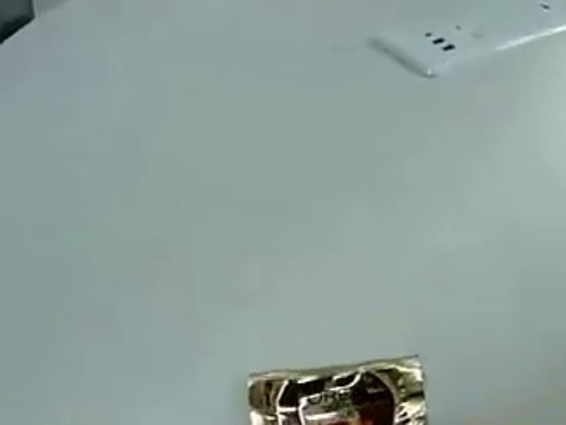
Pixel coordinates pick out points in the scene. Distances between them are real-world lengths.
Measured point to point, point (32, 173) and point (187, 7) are 8 inches apart.
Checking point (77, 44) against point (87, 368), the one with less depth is point (87, 368).
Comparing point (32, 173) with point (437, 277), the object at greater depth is point (32, 173).
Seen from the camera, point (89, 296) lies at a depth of 6 inches.
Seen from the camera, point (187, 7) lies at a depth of 12 inches.
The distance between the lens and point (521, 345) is 5 inches.
